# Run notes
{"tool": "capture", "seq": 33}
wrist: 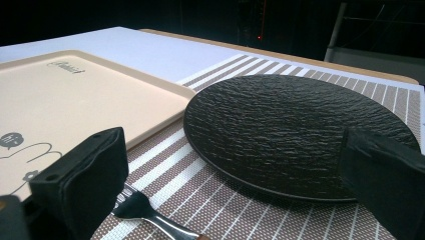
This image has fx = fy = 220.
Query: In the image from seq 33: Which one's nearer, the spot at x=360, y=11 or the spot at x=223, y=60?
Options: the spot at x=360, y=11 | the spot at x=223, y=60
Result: the spot at x=223, y=60
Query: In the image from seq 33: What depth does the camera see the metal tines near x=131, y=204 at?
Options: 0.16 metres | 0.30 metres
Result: 0.16 metres
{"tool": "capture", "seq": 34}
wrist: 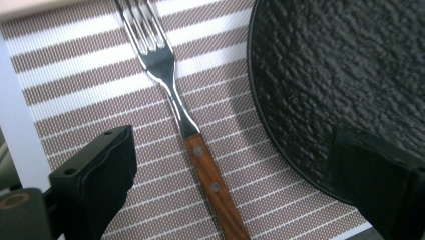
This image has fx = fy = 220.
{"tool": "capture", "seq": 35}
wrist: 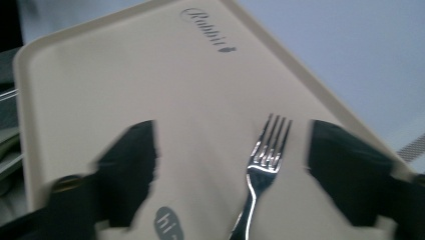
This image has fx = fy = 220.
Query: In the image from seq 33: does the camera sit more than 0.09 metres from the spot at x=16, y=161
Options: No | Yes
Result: Yes
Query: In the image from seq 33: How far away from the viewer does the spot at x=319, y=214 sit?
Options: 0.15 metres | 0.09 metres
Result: 0.15 metres
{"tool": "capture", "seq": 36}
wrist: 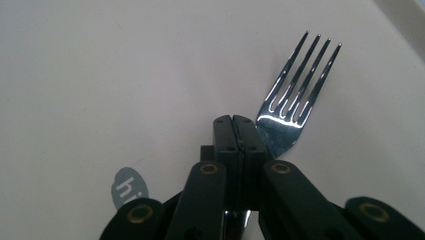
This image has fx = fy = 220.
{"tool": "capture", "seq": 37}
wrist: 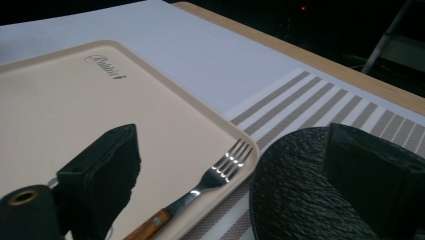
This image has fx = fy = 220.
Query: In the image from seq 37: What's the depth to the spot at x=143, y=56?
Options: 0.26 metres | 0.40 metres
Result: 0.40 metres
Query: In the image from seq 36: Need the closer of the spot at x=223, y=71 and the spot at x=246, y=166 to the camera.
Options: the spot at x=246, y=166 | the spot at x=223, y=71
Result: the spot at x=246, y=166
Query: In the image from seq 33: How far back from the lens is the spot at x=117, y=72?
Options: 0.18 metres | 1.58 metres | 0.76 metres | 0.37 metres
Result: 0.37 metres
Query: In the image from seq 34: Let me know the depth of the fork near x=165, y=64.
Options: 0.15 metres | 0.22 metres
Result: 0.15 metres
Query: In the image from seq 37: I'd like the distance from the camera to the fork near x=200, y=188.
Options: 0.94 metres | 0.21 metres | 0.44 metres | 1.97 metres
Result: 0.21 metres
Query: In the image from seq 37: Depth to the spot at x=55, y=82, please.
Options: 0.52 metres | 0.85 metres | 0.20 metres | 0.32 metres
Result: 0.32 metres
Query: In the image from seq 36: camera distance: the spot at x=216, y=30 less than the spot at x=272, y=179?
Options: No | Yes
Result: No
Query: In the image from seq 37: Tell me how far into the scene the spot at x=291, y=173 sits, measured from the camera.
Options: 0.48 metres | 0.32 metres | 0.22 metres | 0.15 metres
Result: 0.22 metres
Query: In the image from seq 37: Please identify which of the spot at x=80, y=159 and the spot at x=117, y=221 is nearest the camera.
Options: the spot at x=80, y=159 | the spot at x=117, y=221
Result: the spot at x=80, y=159
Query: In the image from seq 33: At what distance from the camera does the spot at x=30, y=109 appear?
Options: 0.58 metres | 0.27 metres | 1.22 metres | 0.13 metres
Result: 0.27 metres
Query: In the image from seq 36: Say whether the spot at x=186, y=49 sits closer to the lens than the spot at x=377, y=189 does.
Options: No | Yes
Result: No
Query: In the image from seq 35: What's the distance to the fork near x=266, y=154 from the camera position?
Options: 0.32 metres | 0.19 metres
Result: 0.19 metres
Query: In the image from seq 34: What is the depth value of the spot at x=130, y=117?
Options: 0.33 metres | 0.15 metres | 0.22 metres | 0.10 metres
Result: 0.15 metres
